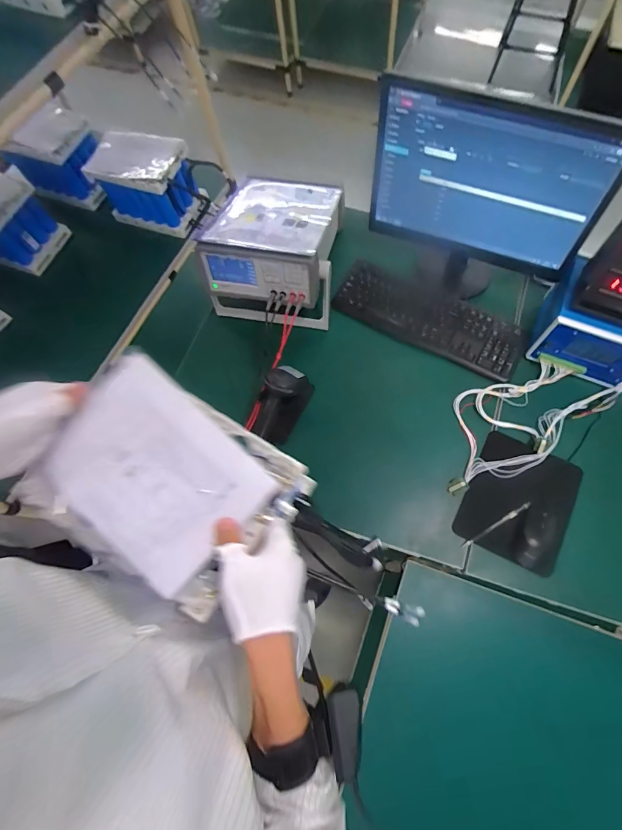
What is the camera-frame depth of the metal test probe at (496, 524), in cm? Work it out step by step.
Edges: (464, 546), (530, 503)
Physical size across the line of sight ~ 15.2 cm
Apparent size = sqrt((530 - 464)**2 + (546 - 503)**2) = 79 px
Focal length ~ 370 px
Depth = focal length * physical size / apparent size = 370 * 15.2 / 79 = 71.2 cm
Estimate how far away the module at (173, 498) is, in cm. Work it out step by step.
Edges: (97, 379), (292, 520)
Physical size across the line of sight ~ 24.1 cm
Apparent size = sqrt((292 - 97)**2 + (520 - 379)**2) = 241 px
Depth = focal length * physical size / apparent size = 370 * 24.1 / 241 = 37.0 cm
